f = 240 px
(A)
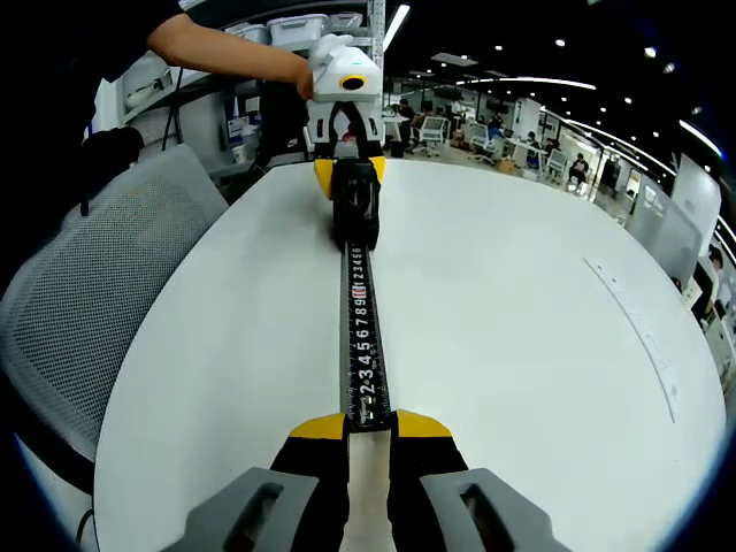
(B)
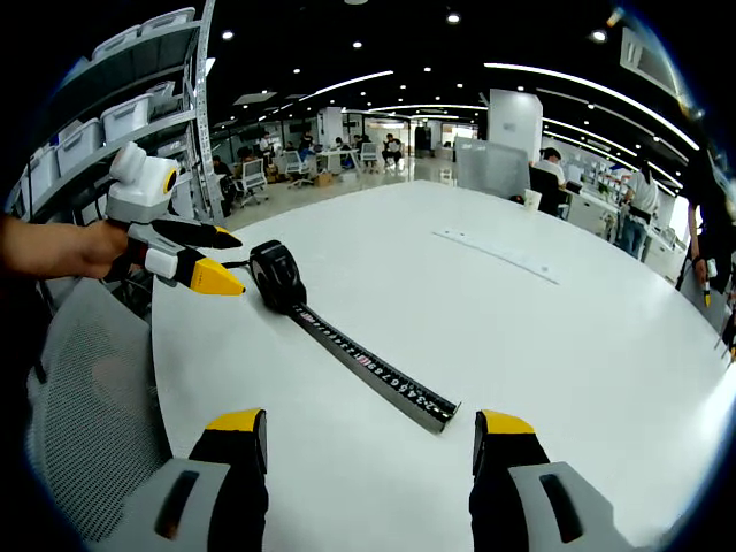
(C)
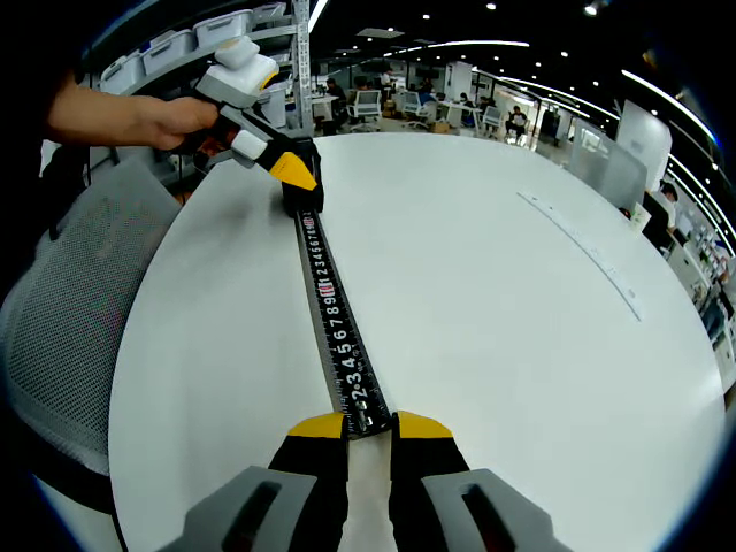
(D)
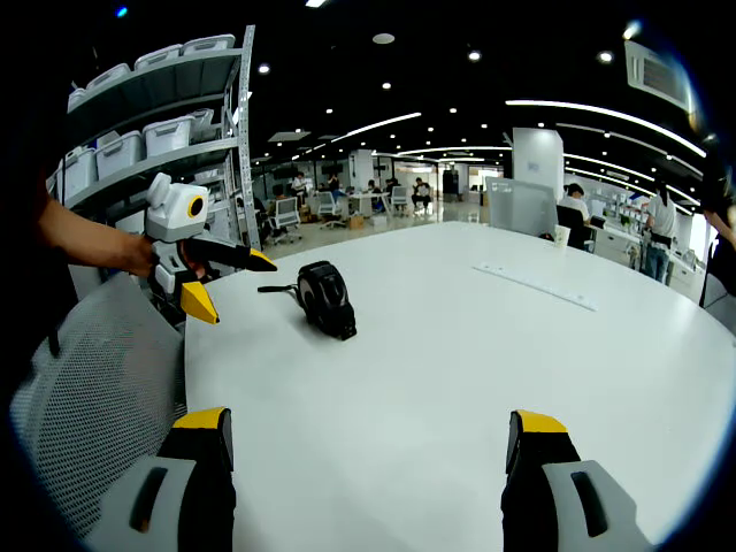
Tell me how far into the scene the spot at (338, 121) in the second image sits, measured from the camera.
463.4 centimetres
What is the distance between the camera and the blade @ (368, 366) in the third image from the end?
22.5 centimetres
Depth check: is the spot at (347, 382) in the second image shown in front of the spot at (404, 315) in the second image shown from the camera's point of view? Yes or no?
Yes
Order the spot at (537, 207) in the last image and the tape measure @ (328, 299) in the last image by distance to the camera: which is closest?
The tape measure @ (328, 299) in the last image
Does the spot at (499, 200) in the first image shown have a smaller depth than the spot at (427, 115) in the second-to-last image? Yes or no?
Yes
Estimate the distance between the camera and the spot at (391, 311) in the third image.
17.3 centimetres
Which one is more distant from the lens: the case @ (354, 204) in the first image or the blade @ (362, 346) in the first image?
The case
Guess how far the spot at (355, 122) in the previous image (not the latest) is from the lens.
329.5 centimetres
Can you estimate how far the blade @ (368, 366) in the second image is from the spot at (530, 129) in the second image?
543.9 centimetres
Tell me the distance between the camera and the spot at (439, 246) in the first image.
26.1 centimetres
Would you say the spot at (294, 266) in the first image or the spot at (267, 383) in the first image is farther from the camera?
The spot at (294, 266) in the first image
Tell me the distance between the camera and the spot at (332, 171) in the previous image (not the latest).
35.0 centimetres
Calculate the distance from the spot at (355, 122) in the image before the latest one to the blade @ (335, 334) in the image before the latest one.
425.7 centimetres
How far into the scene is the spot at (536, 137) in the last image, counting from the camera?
333.5 centimetres
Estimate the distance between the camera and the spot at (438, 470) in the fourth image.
13.9 centimetres
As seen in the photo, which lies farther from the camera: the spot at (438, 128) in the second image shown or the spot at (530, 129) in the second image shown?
The spot at (438, 128) in the second image shown
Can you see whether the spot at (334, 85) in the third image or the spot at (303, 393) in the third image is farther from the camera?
The spot at (334, 85) in the third image
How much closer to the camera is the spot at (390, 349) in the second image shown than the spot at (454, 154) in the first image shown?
347.3 centimetres
